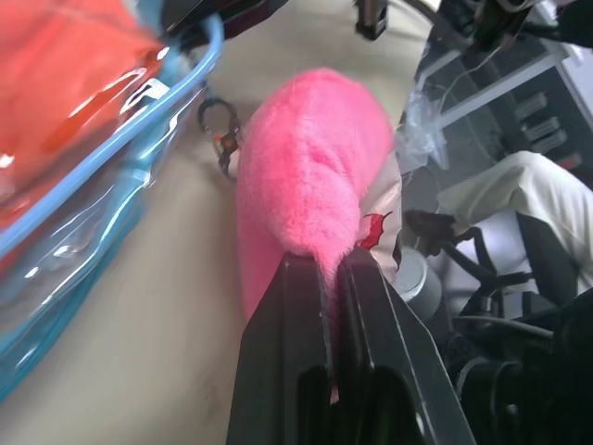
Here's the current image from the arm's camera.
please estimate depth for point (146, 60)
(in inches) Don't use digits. Five inches.
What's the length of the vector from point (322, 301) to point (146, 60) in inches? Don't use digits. Four inches.
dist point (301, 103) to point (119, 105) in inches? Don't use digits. Two inches.
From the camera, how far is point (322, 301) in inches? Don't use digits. Three inches.
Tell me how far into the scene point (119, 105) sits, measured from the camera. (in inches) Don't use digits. Four inches.
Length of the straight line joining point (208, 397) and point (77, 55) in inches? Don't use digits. Five inches.
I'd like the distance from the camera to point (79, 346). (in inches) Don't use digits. Four inches.
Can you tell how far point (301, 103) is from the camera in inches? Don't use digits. Four inches.
